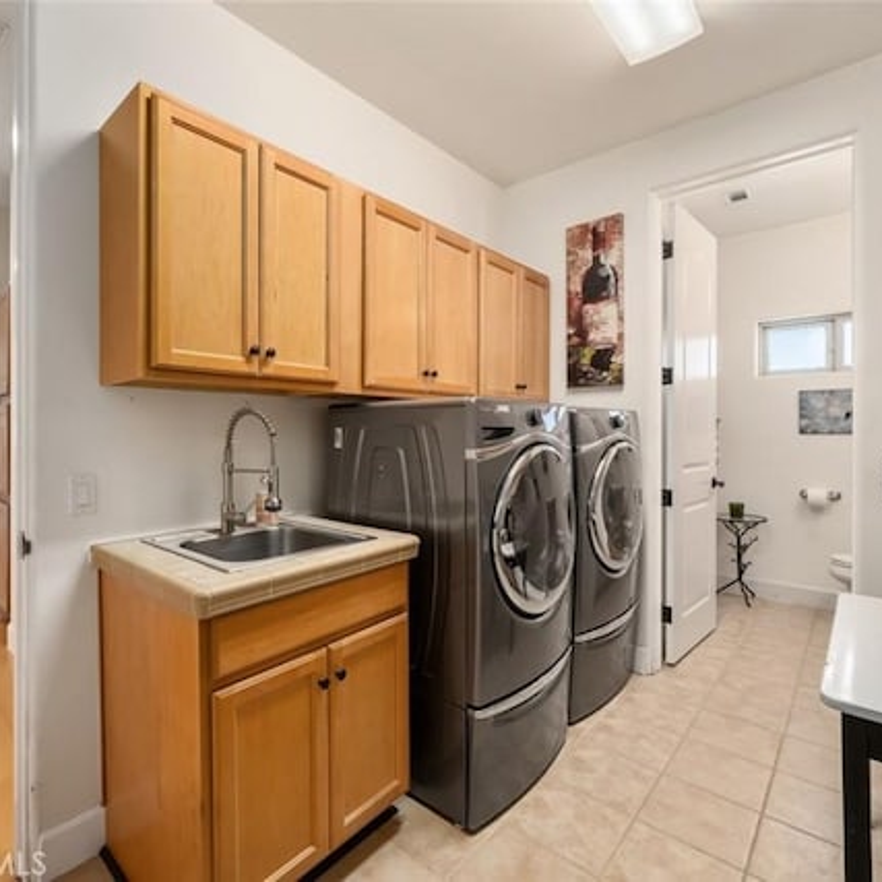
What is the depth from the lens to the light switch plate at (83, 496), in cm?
162.1
